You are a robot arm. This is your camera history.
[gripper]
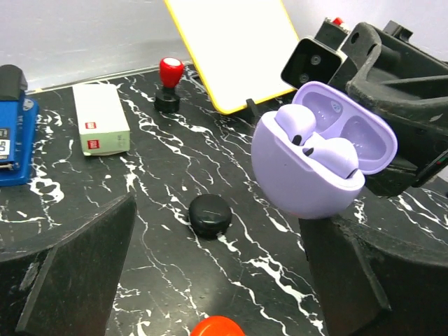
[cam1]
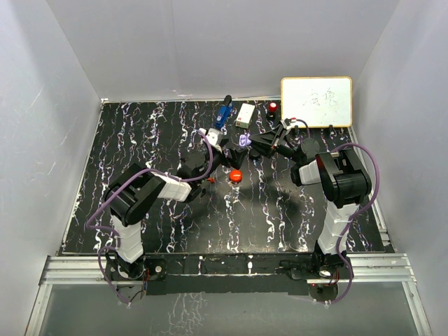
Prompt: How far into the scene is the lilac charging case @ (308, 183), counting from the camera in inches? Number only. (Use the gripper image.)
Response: 4

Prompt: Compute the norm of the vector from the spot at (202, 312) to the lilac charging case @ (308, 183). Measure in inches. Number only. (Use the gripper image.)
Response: 8

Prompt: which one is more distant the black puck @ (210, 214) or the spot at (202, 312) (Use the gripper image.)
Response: black puck @ (210, 214)

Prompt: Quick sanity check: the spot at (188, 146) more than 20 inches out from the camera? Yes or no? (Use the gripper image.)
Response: No

